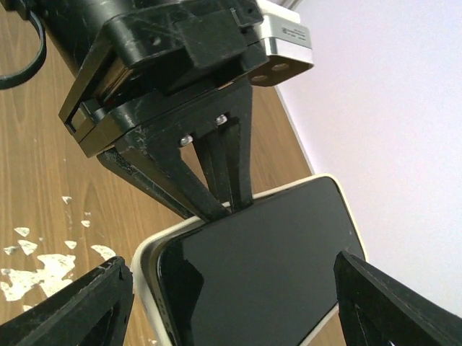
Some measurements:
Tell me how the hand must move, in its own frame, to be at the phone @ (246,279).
0.6 cm to the right; 2.4 cm down; 1.9 cm forward

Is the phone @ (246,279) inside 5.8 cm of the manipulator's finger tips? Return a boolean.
True

